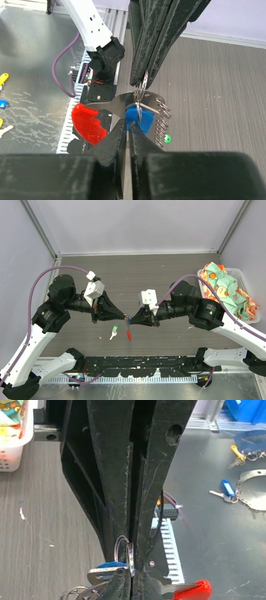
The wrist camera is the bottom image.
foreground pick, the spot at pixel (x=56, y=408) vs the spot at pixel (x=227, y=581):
The spot at pixel (x=56, y=408).
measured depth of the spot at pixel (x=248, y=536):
66.9 cm.
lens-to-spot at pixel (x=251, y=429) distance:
90.7 cm.
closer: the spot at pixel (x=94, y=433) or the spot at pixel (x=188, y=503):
The spot at pixel (x=94, y=433).
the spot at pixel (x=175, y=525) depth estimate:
66.1 cm.
